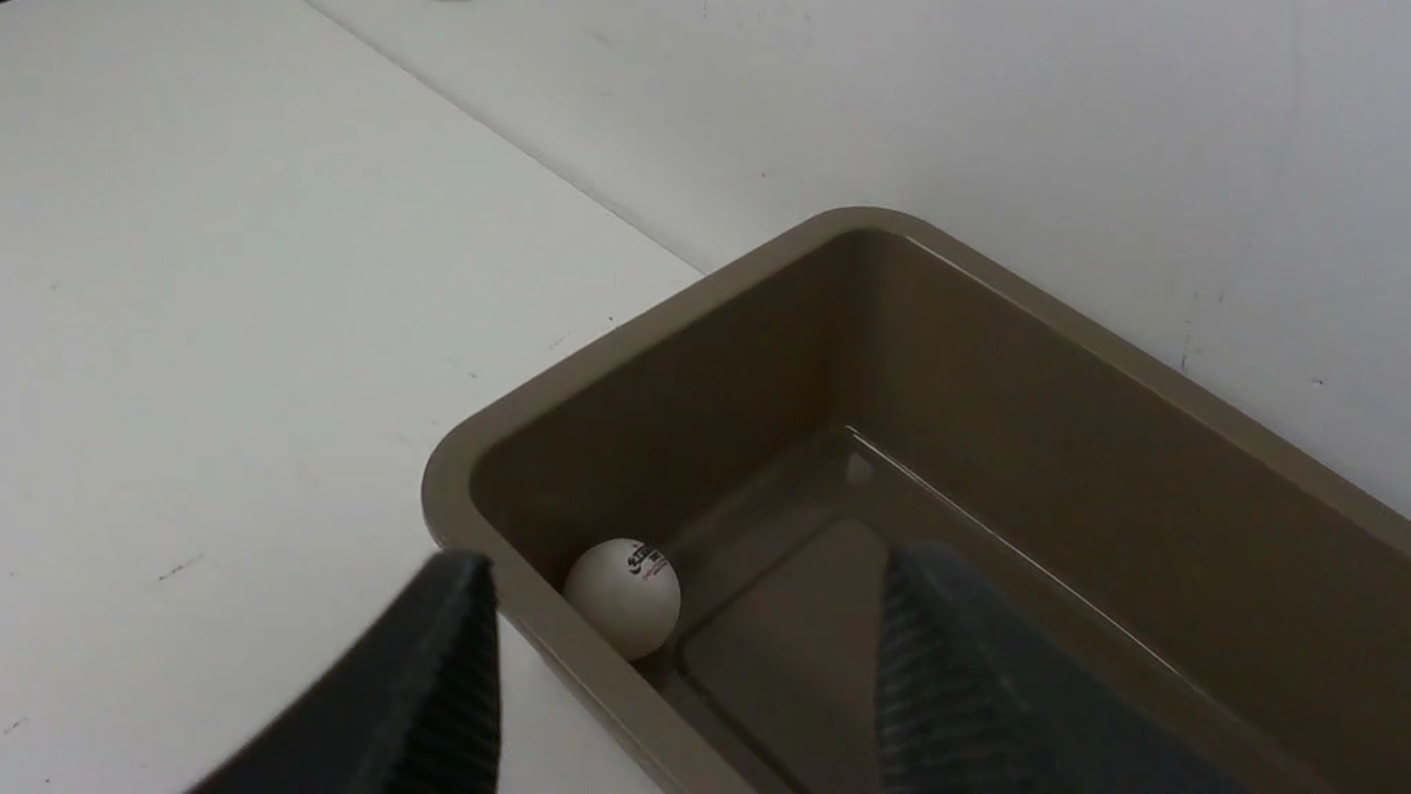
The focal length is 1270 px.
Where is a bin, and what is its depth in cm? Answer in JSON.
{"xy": [713, 328], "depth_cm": 45.3}
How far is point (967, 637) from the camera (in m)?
0.096
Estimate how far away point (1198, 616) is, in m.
0.443
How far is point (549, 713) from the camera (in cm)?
42.4
